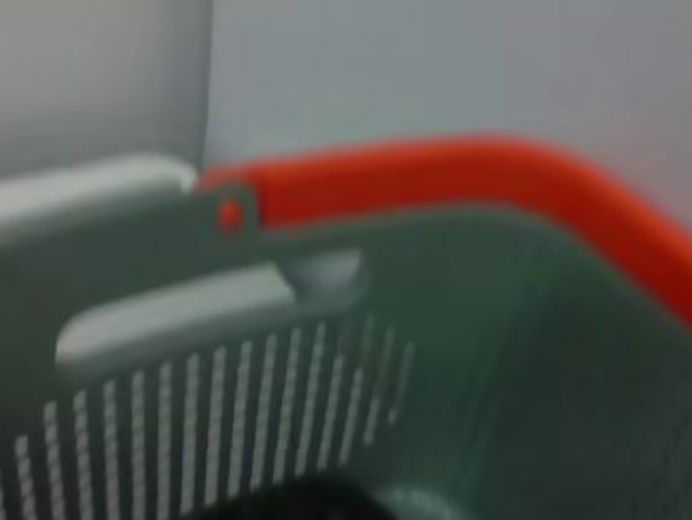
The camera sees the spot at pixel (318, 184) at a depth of 35 cm.
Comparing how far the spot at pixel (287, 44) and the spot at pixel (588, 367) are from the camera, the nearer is the spot at pixel (588, 367).
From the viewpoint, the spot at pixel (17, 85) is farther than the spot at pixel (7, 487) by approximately 27 cm.
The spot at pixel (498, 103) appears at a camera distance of 42 cm.
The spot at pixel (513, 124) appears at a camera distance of 42 cm.
